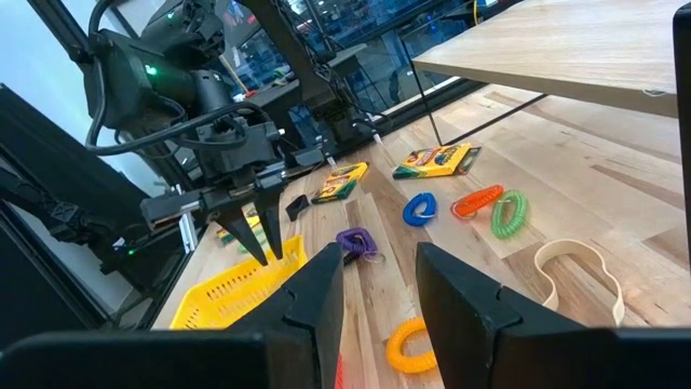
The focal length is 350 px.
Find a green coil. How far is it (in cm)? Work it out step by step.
Pixel: (507, 228)
Endpoints: (492, 212), (526, 217)
Size in pixels = √((526 − 492)² + (217 − 212)²) = 34 px
Real size ≈ 3.2 cm
Distance from the camera = focal length × real size ÷ size in pixels = 350 × 3.2 ÷ 34 = 32.9 cm
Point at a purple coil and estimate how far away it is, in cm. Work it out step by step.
Pixel: (356, 241)
Endpoints: (337, 240), (373, 240)
Size in pixels = 373 − 337 = 36 px
Real size ≈ 4.2 cm
Distance from the camera = focal length × real size ÷ size in pixels = 350 × 4.2 ÷ 36 = 40.8 cm
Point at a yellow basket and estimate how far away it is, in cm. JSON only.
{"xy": [229, 295], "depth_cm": 40.4}
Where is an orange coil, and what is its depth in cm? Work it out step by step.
Pixel: (486, 196)
Endpoints: (452, 213), (502, 188)
Size in pixels = √((502 − 452)² + (213 − 188)²) = 56 px
Real size ≈ 5.9 cm
Distance from the camera = focal length × real size ÷ size in pixels = 350 × 5.9 ÷ 56 = 36.9 cm
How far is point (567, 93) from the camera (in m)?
0.211
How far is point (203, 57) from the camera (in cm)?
35.0
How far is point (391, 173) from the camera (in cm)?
56.3
